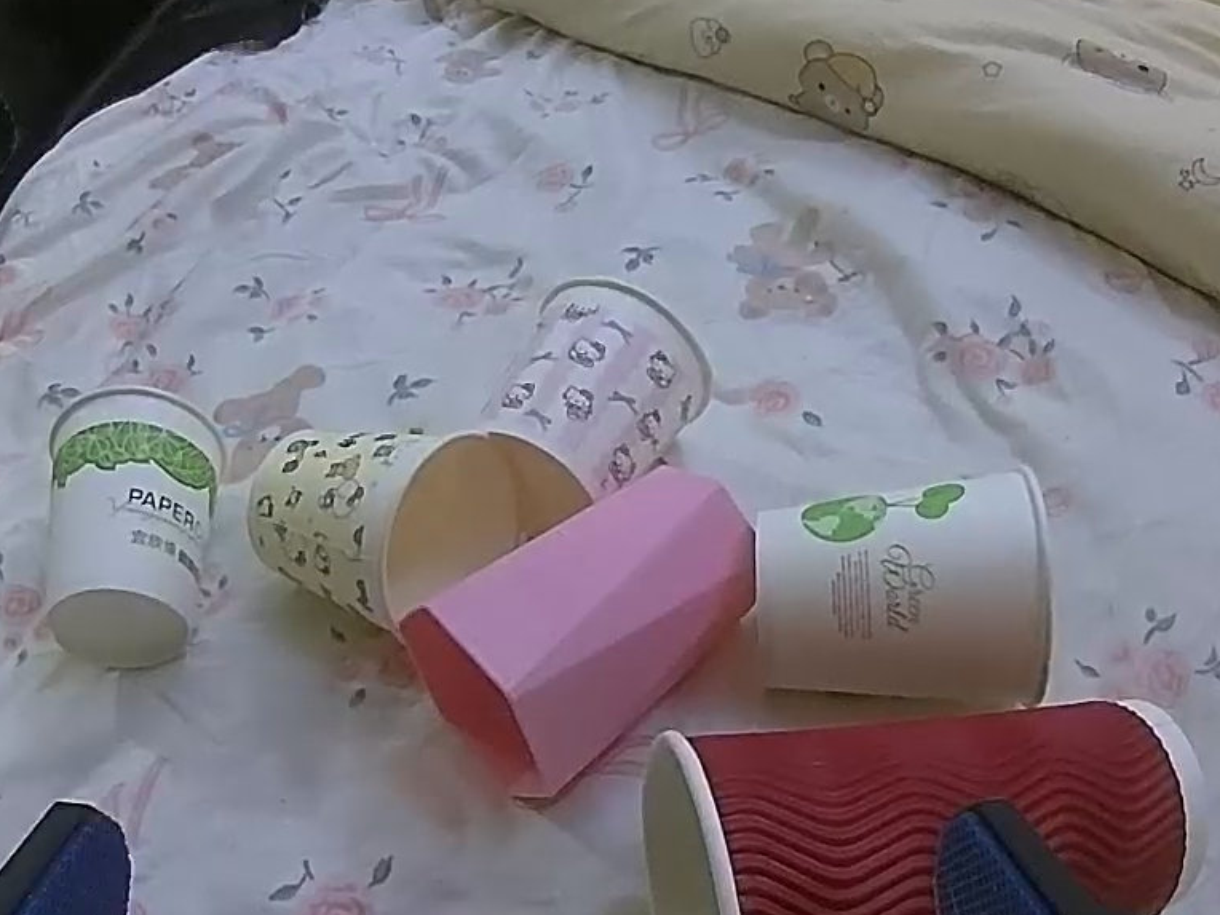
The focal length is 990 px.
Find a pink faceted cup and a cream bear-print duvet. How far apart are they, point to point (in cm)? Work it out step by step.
Pink faceted cup: pixel (586, 628), depth ≈ 25.7 cm
Cream bear-print duvet: pixel (1209, 29), depth ≈ 41.0 cm
Offset across the image ≈ 48.9 cm
Depth offset = 41.0 − 25.7 = 15.3 cm
Distance = √(offset across the image² + depth offset²) = √(48.9² + 15.3²) = 51.2 cm
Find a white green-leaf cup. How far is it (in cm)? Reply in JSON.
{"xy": [906, 588], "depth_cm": 24.9}
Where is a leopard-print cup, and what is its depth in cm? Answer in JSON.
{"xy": [377, 532], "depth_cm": 28.4}
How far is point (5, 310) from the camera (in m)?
0.500
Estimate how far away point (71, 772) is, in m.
0.308
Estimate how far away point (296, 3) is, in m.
0.823
